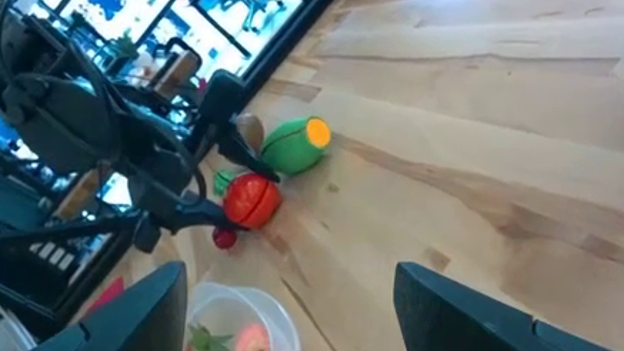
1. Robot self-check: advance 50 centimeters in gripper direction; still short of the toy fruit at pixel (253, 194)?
No
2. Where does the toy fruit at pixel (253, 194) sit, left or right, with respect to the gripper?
Left
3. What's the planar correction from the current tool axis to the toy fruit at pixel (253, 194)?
1.6 centimeters to the left, then 9.1 centimeters down
